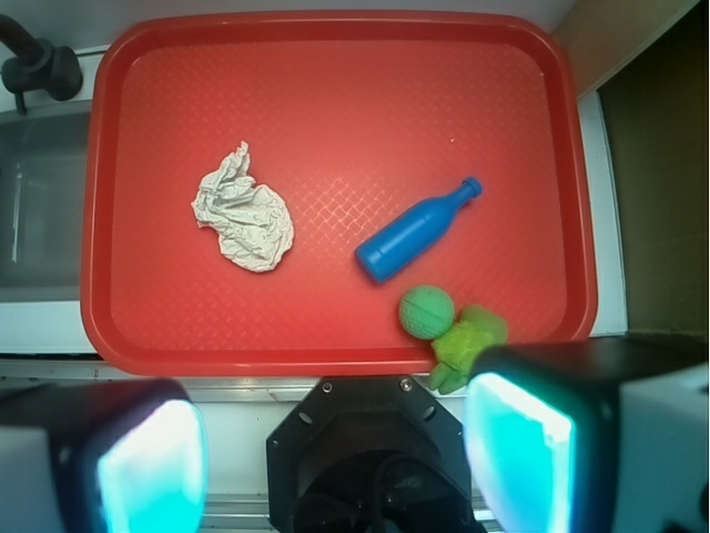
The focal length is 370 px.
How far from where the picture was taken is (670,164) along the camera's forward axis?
0.24 meters

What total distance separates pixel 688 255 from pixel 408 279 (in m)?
0.20

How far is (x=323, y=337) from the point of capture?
283 millimetres

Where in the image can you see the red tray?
(333, 66)

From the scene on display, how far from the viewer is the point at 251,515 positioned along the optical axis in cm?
27.1

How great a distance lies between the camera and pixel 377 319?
0.934ft

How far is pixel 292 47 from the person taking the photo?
0.30m

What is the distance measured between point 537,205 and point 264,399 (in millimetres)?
270

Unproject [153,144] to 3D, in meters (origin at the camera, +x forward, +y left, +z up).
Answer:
(0.294, 0.151, 0.104)

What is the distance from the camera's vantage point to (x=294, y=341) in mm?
282

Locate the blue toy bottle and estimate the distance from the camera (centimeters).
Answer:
[415,233], 27.4 centimeters

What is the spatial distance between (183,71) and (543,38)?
0.31 m

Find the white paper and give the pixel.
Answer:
(244,222)

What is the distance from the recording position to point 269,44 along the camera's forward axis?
30.3cm

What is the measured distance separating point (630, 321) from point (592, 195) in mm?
111

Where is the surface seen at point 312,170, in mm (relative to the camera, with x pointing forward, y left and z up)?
(294, 20, 82)

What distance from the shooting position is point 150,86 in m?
0.30
